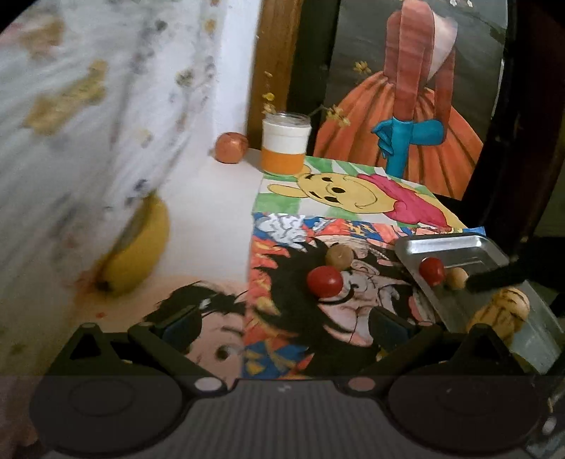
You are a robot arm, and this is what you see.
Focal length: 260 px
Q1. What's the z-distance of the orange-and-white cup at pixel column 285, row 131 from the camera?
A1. Roughly 40.2 centimeters.

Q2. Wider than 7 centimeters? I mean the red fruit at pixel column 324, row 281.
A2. No.

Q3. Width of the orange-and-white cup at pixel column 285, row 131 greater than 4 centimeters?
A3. Yes.

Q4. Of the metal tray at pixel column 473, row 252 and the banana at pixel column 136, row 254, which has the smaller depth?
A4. The banana.

